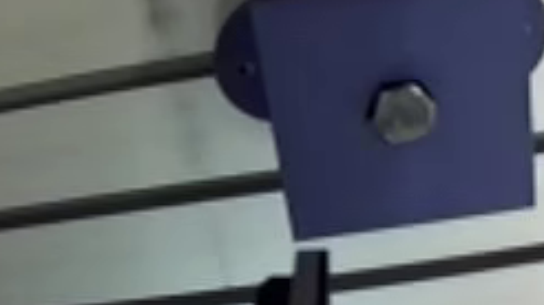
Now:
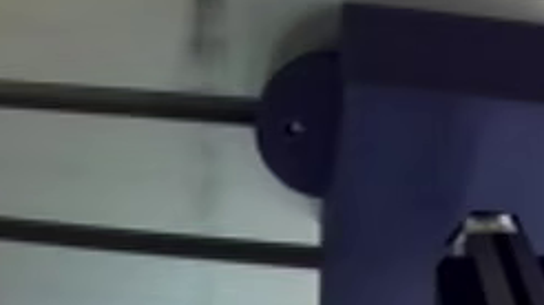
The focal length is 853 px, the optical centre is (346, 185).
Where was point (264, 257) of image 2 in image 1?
[257, 188]
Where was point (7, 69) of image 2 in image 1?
[6, 78]
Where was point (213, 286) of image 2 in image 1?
[220, 223]
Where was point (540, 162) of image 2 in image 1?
[425, 30]
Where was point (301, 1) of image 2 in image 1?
out of view
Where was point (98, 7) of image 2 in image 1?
[66, 8]
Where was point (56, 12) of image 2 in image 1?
[34, 20]
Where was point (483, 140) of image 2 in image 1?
[371, 23]
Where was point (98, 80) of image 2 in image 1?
[81, 68]
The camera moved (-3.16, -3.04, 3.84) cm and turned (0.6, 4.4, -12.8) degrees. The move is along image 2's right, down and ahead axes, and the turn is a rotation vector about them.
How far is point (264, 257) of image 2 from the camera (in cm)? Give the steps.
In image 1: (257, 188)
Lens distortion: small
Corrected for the turn = (257, 188) rotated by (-0.6, -4.4, 12.8) degrees = (191, 170)
Parallax in y = 170 - 257 = -87 px
Pixels from centre = 170 - 185 = -15 px
Depth = (focal length * move down - pixels from centre * move ahead) / parallax = (853 * (-3.04) - (-15) * 3.84) / (-87) = (-2593.12 - (-57.6)) / (-87) = -2535.52 / (-87) = 29.1 cm
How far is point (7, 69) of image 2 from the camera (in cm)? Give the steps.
In image 1: (6, 78)
Lens distortion: too large to triangulate
Depth by eye ≈ 25.0 cm
